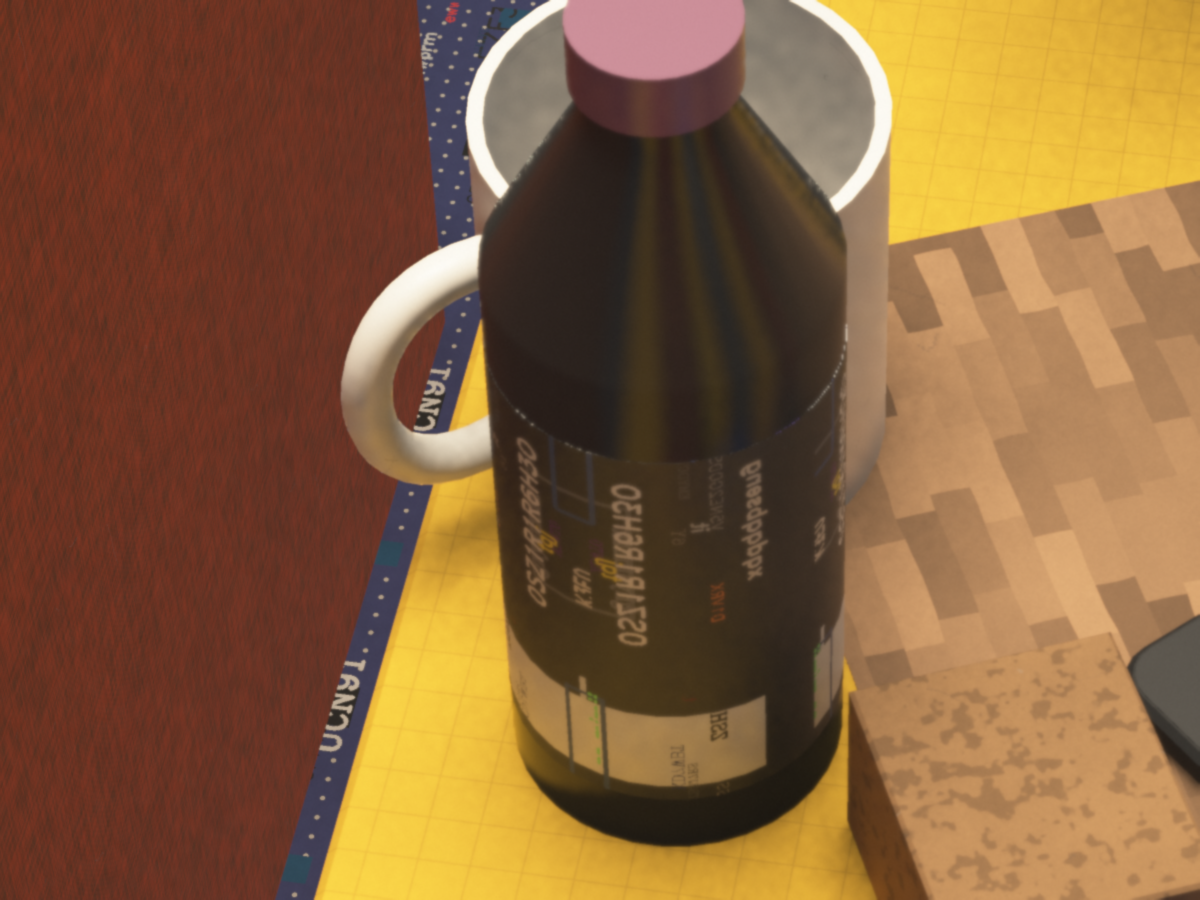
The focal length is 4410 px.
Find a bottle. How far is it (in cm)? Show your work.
Position in the image: (668, 438)
Edges: (489, 423), (845, 423)
Size in the image = 845 − 489 = 356 px
Actual size ≈ 6.3 cm
Distance = focal length × actual size / size in the image = 4410 × 6.3 / 356 = 78.0 cm
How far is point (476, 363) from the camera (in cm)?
92.7
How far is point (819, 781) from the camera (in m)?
0.85
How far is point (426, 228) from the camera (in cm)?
213.1
